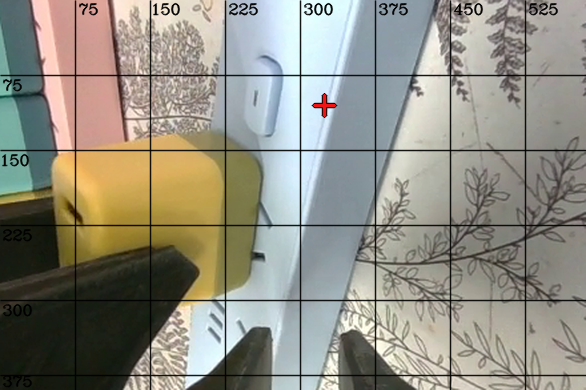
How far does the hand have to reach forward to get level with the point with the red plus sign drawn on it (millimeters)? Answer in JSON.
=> {"answer_mm": 25}
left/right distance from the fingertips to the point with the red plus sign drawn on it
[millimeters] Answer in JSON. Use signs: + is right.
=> {"right_mm": 4}
